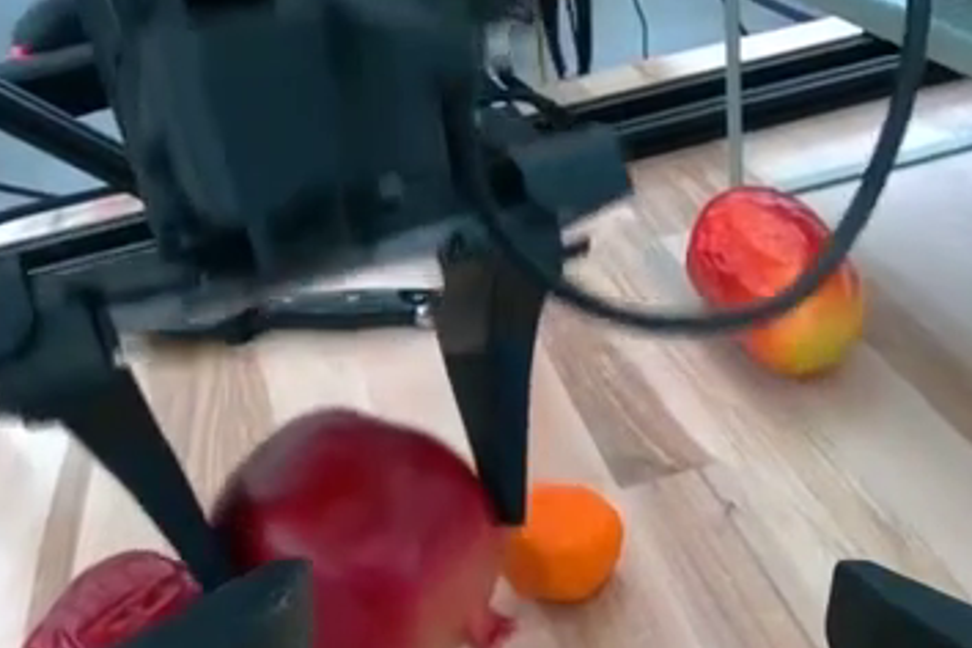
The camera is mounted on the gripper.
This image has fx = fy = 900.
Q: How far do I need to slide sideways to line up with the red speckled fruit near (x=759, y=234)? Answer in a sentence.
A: Centering the tool tip on the red speckled fruit near (x=759, y=234) calls for a sideways translation of 102 millimetres to the right.
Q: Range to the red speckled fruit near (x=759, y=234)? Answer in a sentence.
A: The range from the camera to the red speckled fruit near (x=759, y=234) is 380 millimetres.
